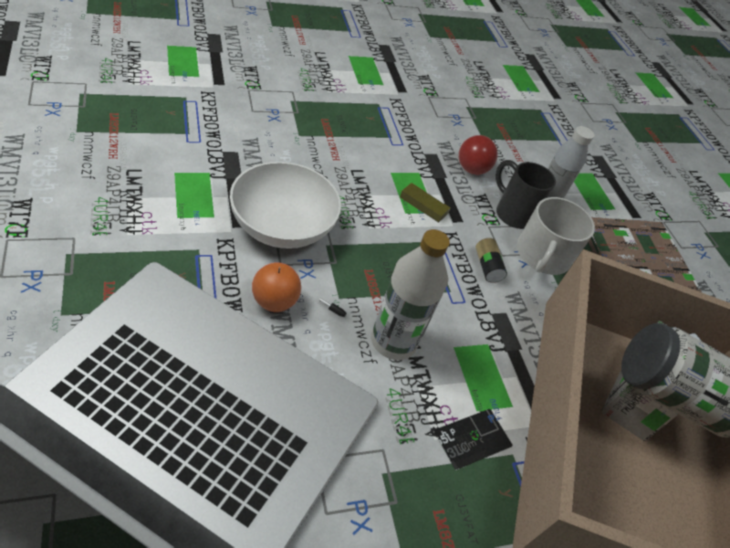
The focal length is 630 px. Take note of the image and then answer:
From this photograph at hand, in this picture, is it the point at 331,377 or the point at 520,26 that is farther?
the point at 520,26

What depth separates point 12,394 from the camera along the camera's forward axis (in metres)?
0.644

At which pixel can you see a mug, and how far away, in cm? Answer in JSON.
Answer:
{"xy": [520, 194], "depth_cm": 97.5}

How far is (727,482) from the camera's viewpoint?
0.771 m

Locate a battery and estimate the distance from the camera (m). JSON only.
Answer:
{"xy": [491, 260], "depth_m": 0.918}

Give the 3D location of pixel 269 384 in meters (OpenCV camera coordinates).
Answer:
(-0.112, 0.130, 0.737)

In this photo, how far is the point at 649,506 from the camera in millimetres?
745

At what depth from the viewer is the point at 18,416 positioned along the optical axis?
21.15 inches

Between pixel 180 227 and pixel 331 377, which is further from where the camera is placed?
pixel 180 227

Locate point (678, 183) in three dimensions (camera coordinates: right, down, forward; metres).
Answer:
(0.601, -0.174, 1.201)

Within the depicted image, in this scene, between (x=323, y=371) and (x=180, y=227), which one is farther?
(x=180, y=227)

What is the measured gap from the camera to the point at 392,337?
77.6 cm

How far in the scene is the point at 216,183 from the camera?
0.951 m

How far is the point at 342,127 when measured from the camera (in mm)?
1101

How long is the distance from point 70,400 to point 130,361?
74mm

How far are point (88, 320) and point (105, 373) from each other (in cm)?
7.8

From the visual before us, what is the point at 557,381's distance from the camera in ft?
2.437

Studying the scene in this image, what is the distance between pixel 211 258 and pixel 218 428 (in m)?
0.259

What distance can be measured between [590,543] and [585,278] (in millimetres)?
331

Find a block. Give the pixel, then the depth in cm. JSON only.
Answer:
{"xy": [424, 202], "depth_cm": 99.5}
